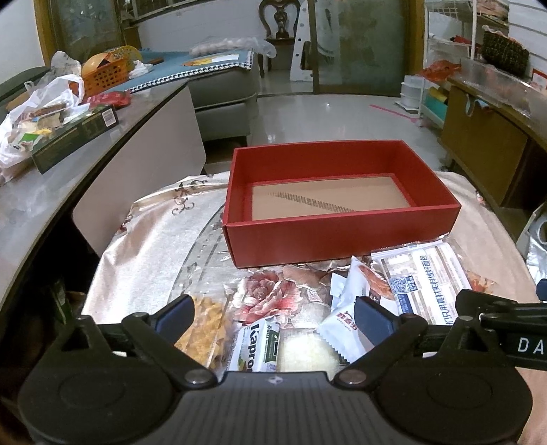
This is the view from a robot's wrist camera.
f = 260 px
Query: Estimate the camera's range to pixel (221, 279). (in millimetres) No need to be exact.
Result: 299 millimetres.
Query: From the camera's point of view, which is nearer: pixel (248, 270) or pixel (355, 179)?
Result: Pixel (248, 270).
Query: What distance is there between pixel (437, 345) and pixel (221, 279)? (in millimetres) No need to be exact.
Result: 256 millimetres.
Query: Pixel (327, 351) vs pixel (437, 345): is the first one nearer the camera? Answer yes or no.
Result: No.
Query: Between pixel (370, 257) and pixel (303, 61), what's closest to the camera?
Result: Pixel (370, 257).
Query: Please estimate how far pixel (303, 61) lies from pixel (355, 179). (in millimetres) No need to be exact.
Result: 2027 millimetres.
